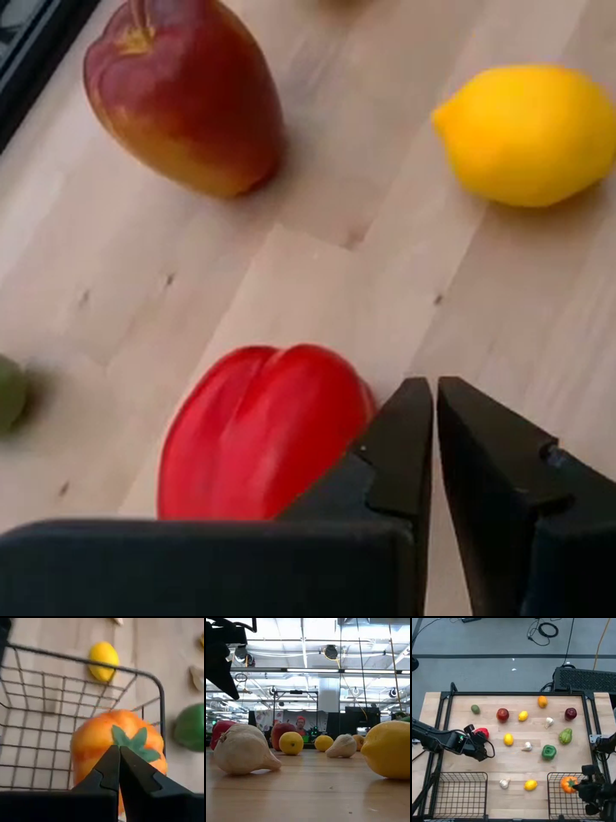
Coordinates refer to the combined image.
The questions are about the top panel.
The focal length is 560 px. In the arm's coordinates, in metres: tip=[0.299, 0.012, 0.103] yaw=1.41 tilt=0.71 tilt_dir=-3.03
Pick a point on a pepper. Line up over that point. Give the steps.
Pepper: at (254, 433)
Going straight down, the gripper lands at: (472, 457)
Error right in the picture ~ -0.060 m
Error up in the picture ~ 0.003 m
Picture right, in the arm's axes = (cos(yaw), sin(yaw)) = (cos(1.41), sin(1.41)) = (0.160, 0.987)
Picture up, in the arm's axes = (-sin(yaw), cos(yaw)) = (-0.987, 0.160)
Move = error right * picture right + error up * picture up = -0.060 * (0.160, 0.987) + 0.003 * (-0.987, 0.160) = (-0.013, -0.059) m
New position = tip + move = (0.299, 0.012) + (-0.013, -0.059) = (0.286, -0.047) m
Length of the move = sqrt((-0.013)**2 + (-0.059)**2) = 0.060 m
Lined up to begin with (within 0.02 m)? 0.060 >= 0.02, so no
